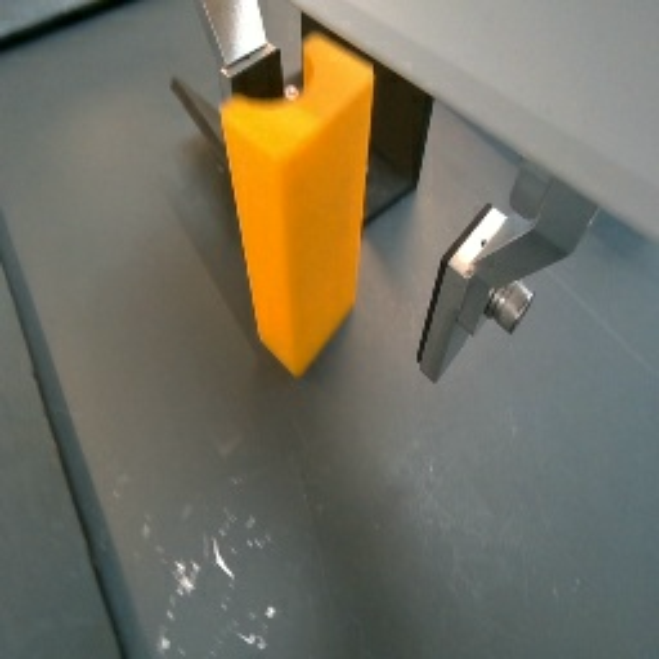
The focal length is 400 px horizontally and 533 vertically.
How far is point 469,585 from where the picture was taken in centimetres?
16.1

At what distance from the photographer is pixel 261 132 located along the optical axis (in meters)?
0.12

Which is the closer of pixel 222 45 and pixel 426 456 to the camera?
pixel 222 45

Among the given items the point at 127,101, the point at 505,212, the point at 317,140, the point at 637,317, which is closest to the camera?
the point at 317,140

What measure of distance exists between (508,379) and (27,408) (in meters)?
0.22

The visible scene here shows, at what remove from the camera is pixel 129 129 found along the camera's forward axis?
0.926ft

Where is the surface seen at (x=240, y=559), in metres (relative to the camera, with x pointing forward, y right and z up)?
(0.165, -0.033, -0.071)

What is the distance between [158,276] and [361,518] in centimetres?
14.8

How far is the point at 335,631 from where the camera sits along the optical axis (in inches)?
6.05

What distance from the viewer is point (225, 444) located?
185mm

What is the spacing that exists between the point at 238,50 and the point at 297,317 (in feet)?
0.26

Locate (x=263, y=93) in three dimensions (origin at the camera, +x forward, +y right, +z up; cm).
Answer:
(14.1, -2.0, 6.2)

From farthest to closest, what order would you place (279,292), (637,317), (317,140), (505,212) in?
(505,212)
(637,317)
(279,292)
(317,140)

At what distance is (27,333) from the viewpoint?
0.691 ft

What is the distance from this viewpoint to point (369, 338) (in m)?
0.21

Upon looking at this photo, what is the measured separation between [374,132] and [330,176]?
13.4 centimetres

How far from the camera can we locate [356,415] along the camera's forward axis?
0.629 ft

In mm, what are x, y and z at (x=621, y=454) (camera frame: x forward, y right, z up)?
(184, 138, -43)

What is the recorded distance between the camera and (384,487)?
17.7 cm

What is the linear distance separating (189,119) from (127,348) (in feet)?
0.48

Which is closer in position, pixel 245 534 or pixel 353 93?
pixel 353 93

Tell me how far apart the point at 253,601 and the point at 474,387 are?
12.5cm

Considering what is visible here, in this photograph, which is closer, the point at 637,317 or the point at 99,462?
the point at 99,462
